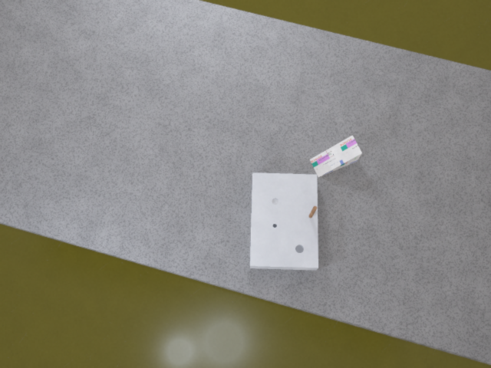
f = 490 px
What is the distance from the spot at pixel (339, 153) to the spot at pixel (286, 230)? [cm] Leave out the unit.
20.1
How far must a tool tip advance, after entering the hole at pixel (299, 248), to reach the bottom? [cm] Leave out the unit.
1.2
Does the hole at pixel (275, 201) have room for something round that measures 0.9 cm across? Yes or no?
Yes.
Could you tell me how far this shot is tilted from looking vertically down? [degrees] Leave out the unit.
18
